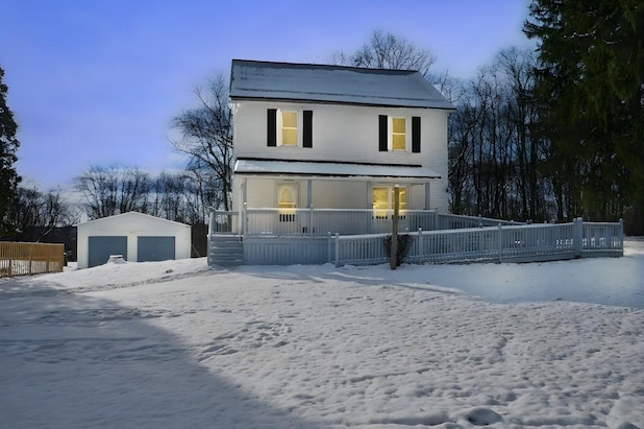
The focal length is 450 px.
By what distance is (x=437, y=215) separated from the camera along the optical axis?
63.9ft

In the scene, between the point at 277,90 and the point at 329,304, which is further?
the point at 277,90

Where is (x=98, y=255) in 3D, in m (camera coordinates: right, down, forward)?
(-14.21, 2.58, 28.72)

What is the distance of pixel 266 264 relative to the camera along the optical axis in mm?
16527

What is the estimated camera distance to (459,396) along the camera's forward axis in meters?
4.93

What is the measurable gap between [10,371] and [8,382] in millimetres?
546

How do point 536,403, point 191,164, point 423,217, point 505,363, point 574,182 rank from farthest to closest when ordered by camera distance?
1. point 191,164
2. point 574,182
3. point 423,217
4. point 505,363
5. point 536,403

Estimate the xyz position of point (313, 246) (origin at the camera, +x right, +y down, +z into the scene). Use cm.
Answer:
(-33, 118, 1657)

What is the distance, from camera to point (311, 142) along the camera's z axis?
20.8 meters

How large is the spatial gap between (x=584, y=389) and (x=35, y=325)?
30.3 ft

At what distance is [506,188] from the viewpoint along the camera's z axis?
4105 centimetres

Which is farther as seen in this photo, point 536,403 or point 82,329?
point 82,329

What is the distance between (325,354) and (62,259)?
23.3 m

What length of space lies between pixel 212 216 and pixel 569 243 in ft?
43.6

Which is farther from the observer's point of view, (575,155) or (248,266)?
(575,155)

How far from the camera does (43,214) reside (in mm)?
63155

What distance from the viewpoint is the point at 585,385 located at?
524 centimetres

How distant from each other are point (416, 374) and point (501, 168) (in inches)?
1389

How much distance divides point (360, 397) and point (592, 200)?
19255 millimetres

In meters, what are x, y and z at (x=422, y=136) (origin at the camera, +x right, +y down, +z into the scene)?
(4.88, -3.80, 21.92)

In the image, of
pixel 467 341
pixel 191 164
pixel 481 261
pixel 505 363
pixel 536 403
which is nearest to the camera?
pixel 536 403

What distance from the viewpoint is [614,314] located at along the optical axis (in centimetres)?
898

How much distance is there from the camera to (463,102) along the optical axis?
38.5m
